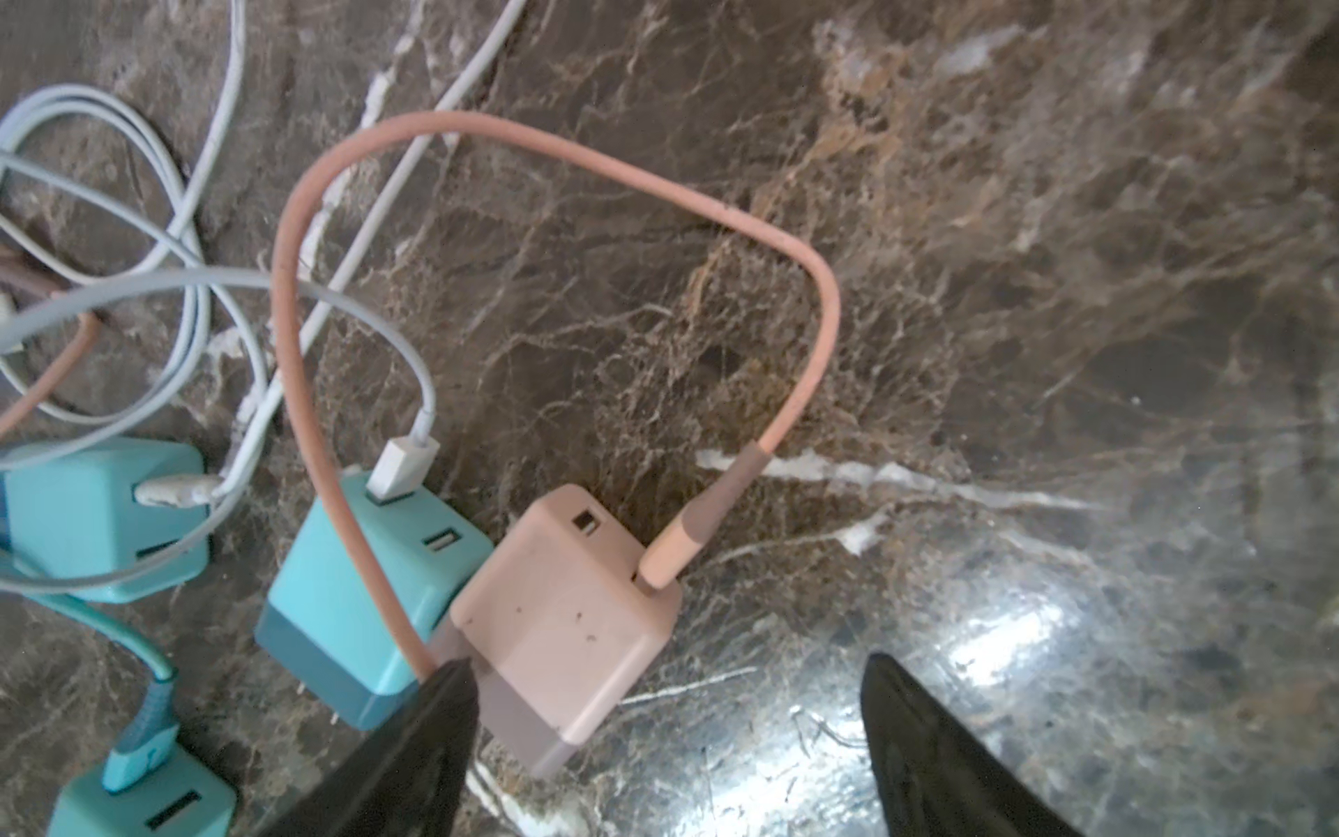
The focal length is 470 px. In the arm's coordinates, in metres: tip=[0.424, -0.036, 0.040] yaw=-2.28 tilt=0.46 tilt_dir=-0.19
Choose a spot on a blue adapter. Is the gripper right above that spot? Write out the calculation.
Blue adapter: at (323, 632)
Where the gripper would land: (688, 615)
Gap right in the picture ≈ -0.082 m
Gap up in the picture ≈ 0.001 m
Picture right, in the arm's axes = (cos(yaw), sin(yaw)) = (cos(-2.28), sin(-2.28)) = (-0.651, -0.759)
Picture up, in the arm's axes = (-sin(yaw), cos(yaw)) = (0.759, -0.651)
Move = gap right × picture right + gap up × picture up = -0.082 × (-0.651, -0.759) + 0.001 × (0.759, -0.651) = (0.054, 0.062) m
Goal = tip + move = (0.424, -0.036) + (0.054, 0.062) = (0.478, 0.026) m
Distance to move = √(0.054² + 0.062²) = 0.082 m
Lined up (within 0.02 m)? 0.082 ≥ 0.02, so no
